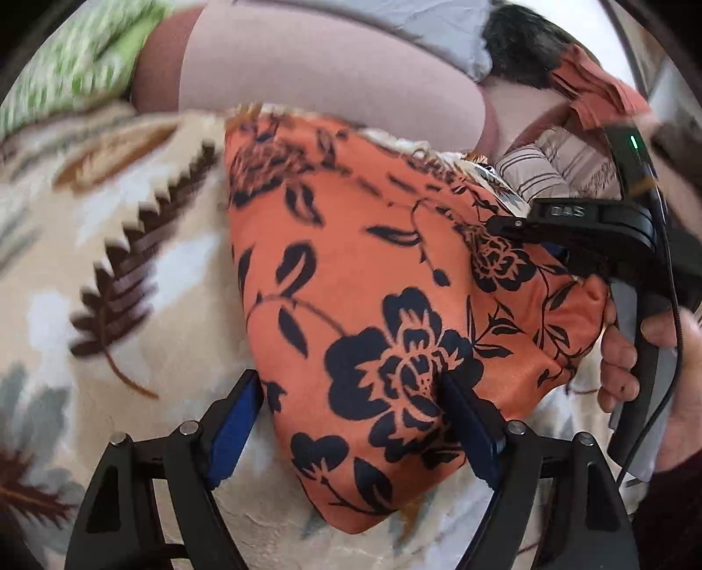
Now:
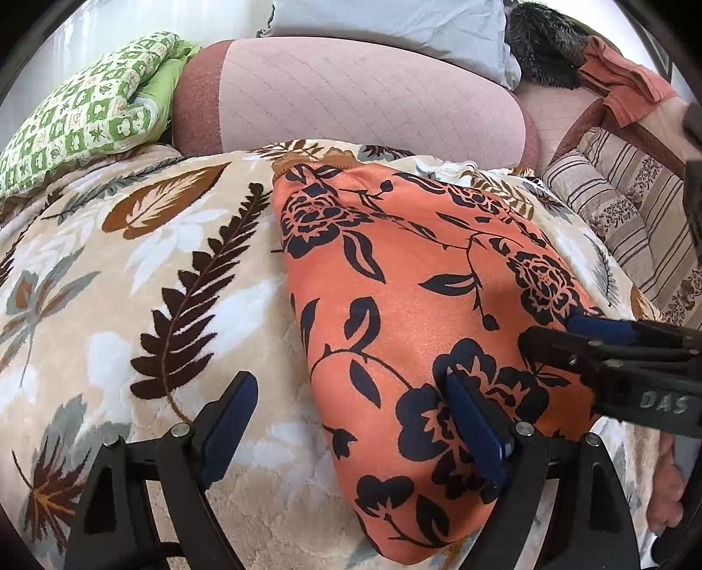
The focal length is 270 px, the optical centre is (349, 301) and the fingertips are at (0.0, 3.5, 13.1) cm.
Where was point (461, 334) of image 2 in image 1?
[399, 286]
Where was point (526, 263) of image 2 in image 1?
[473, 228]
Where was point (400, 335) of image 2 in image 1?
[334, 282]
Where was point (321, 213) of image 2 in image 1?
[267, 162]
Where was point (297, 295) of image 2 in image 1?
[236, 244]
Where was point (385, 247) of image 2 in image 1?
[328, 198]
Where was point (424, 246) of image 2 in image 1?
[369, 201]
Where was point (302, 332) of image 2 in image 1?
[239, 282]
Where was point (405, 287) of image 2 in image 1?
[344, 235]
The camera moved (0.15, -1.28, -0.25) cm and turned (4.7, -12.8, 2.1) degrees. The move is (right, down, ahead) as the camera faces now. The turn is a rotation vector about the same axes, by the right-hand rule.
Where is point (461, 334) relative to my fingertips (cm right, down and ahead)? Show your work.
Same point in image 1: (399, 286)
Lens distortion: too large to triangulate
Depth by eye ≈ 12.1 cm
Right of the camera ≈ 5.4 cm
Down from the camera ≈ 1.6 cm
Offset = (right, down, depth) − fingertips = (5.4, 1.6, 12.1) − (0.0, 3.5, 13.1) = (5.4, -1.9, -1.0) cm
Between the fingers? no
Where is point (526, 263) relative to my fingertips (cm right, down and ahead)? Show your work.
Same point in image 1: (473, 228)
Lens distortion: too large to triangulate
Depth by eye ≈ 16.4 cm
Right of the camera ≈ 12.8 cm
Down from the camera ≈ -2.8 cm
Offset = (right, down, depth) − fingertips = (12.8, -2.8, 16.4) − (0.0, 3.5, 13.1) = (12.8, -6.3, 3.3) cm
Between the fingers? no
